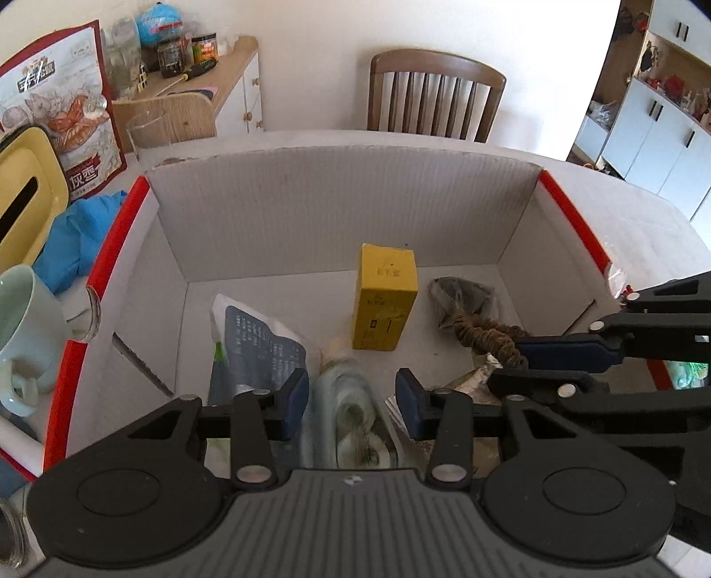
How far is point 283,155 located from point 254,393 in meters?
0.14

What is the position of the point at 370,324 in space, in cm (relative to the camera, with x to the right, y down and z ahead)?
(1.1, 1.7, 19.8)

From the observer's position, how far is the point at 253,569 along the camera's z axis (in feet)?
0.12

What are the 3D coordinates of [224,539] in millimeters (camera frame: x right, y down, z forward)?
(-21, 40, 41)

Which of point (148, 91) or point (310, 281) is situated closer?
point (310, 281)

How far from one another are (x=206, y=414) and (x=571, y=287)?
21.5 centimetres

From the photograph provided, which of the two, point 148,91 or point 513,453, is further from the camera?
point 148,91

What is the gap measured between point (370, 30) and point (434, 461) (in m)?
1.08

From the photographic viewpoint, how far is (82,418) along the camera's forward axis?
9.4cm

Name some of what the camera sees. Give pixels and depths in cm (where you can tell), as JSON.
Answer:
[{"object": "dark packet", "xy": [462, 294], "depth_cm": 21.9}, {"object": "dark-printed pouch", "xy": [253, 343]}, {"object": "white cardboard box", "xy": [338, 214], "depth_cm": 22.2}, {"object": "yellow tissue box", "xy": [22, 200]}, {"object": "clear glass container", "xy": [351, 418]}, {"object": "bracelet", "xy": [485, 334]}]

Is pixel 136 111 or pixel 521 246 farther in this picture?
pixel 136 111

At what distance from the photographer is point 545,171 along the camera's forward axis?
7.88 inches

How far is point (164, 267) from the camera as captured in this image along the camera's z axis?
202 millimetres

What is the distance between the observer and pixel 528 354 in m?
0.15

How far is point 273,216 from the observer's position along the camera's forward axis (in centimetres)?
21.6

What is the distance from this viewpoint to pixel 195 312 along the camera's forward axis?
23.5 centimetres

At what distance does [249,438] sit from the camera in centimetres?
7.4

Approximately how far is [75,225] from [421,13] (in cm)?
103.8
